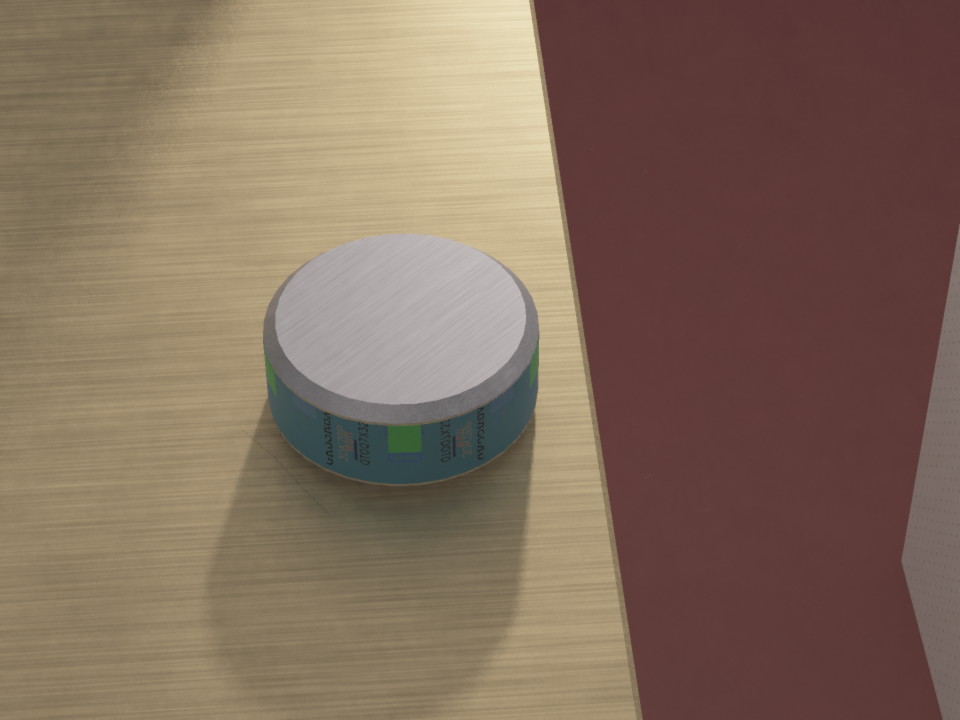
Operator: Wider than 200 mm? I mean the can at (x=401, y=359). Return JSON.
Robot: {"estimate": false}
Operator: How far from the camera would you say the can at (x=401, y=359) is (millimetres)? Return JSON.
Robot: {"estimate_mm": 744}
